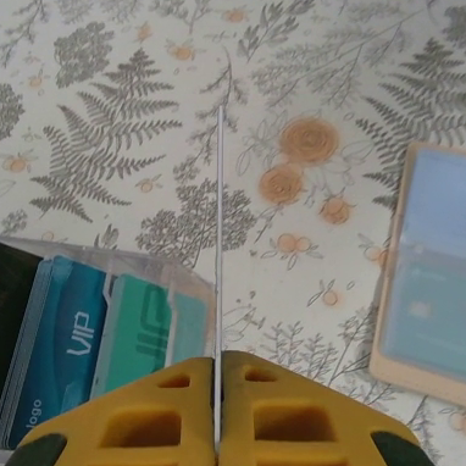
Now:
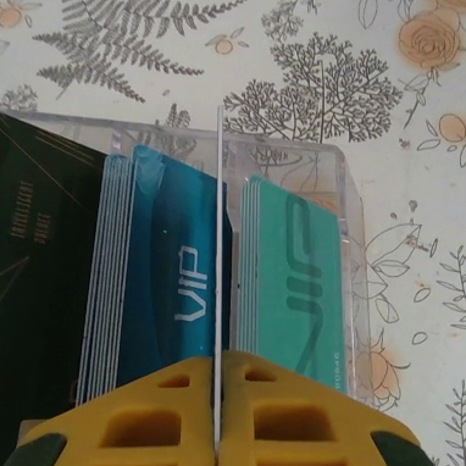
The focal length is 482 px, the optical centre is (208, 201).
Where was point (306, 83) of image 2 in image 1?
[195, 212]
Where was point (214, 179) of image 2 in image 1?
[105, 274]
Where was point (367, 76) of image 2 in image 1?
[236, 207]
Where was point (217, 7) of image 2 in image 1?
[146, 161]
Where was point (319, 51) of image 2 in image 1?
[206, 191]
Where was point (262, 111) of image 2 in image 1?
[164, 230]
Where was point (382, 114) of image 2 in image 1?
[241, 233]
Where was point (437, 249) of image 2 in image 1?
[263, 324]
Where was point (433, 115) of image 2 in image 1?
[275, 234]
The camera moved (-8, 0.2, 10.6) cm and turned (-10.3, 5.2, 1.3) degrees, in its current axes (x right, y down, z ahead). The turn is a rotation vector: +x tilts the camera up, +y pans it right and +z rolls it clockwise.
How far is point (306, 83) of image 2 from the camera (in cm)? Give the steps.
In image 1: (195, 212)
Lens distortion: small
Without the rotation = (195, 212) rotated by (10.3, -5.2, -1.3) degrees = (150, 125)
Parallax in x = 150 − 306 = -156 px
Pixels from centre = 150 − 208 = -58 px
Depth = (focal length × move right − pixels from centre × move ahead) ÷ parallax = (482 × (-8) − (-58) × 10.6) ÷ (-156) = (-3856 − (-614.8)) ÷ (-156) = -3241.2 ÷ (-156) = 20.8 cm
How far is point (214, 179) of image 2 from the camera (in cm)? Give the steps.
In image 1: (105, 274)
Lens distortion: small
Without the rotation = (105, 274) rotated by (10.3, -5.2, -1.3) degrees = (60, 190)
Parallax in x = 60 − 214 = -154 px
Pixels from centre = 60 − 208 = -148 px
Depth = (focal length × move right − pixels from centre × move ahead) ÷ parallax = (482 × (-8) − (-148) × 10.6) ÷ (-154) = (-3856 − (-1568.8)) ÷ (-154) = -2287.2 ÷ (-154) = 14.9 cm
